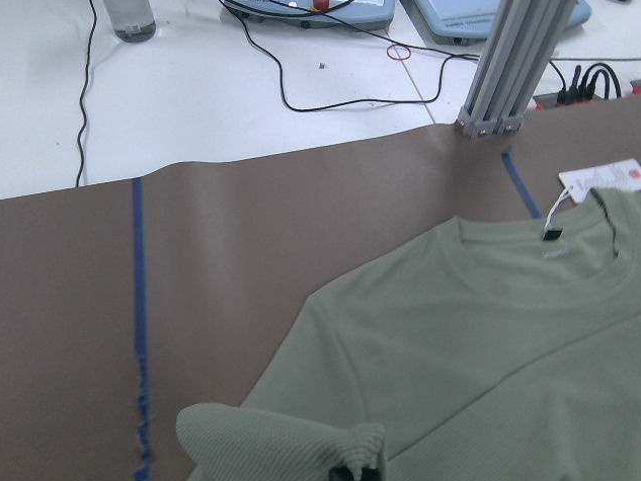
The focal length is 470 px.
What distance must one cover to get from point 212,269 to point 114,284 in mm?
88

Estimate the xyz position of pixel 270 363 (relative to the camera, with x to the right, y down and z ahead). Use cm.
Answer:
(-4.2, 10.3, 39.6)

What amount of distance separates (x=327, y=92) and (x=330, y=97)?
1.3 centimetres

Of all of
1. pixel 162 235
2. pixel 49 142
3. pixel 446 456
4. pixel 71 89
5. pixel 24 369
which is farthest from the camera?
pixel 71 89

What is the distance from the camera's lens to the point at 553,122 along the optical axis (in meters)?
0.562

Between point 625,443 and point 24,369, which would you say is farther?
point 24,369

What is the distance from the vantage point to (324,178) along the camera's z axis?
0.507 meters

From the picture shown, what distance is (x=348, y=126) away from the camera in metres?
0.702

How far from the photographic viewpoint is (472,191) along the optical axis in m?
0.501

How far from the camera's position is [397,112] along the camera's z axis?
71.9 centimetres

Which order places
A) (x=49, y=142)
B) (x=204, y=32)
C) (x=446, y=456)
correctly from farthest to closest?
1. (x=204, y=32)
2. (x=49, y=142)
3. (x=446, y=456)

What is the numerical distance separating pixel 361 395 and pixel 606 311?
241 millimetres

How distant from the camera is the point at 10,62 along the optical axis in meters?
0.762

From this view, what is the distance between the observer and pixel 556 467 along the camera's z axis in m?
0.354

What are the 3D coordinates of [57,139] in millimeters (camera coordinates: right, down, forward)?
(-374, -144, 671)

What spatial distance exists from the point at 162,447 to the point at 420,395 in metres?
0.206

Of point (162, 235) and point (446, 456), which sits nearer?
point (446, 456)

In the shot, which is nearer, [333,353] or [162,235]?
[333,353]

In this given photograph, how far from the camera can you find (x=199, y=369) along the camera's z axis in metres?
0.392

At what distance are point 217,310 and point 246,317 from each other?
0.027 m

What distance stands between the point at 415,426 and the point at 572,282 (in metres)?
0.210

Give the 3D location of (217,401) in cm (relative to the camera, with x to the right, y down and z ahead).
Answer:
(-8.3, 13.0, 37.8)

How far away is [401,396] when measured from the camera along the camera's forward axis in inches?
15.04
